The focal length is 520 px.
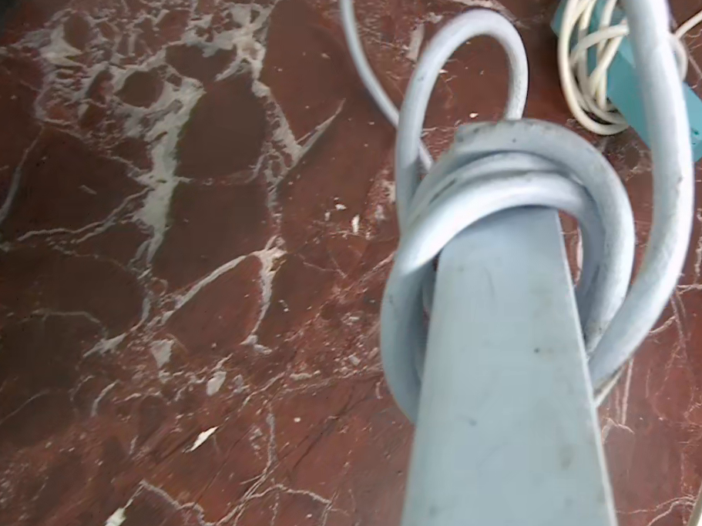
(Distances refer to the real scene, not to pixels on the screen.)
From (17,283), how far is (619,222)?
0.316 meters

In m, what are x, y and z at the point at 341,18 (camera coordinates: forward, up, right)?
(0.392, 0.165, -0.002)

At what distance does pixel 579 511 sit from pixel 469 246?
0.055 metres

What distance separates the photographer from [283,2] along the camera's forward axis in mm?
391

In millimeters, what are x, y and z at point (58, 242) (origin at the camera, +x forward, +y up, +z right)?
(335, 10, -147)

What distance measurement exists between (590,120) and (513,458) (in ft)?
1.297

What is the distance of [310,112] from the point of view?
371 mm

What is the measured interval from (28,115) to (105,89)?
3.9cm

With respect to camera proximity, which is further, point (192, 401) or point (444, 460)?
point (192, 401)

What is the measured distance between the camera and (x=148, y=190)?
34.7 centimetres

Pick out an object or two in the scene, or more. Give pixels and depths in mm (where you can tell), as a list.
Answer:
- grey cord (507, 183)
- grey power strip (507, 445): 68 mm

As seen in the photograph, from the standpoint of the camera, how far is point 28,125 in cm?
35.0

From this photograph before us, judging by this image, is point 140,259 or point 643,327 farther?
point 140,259

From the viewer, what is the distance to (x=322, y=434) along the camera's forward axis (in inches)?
12.56

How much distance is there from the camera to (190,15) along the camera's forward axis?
379 millimetres

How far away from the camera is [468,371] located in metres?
0.080

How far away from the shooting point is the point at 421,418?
7.8 centimetres

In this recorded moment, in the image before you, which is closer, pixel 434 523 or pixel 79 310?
pixel 434 523
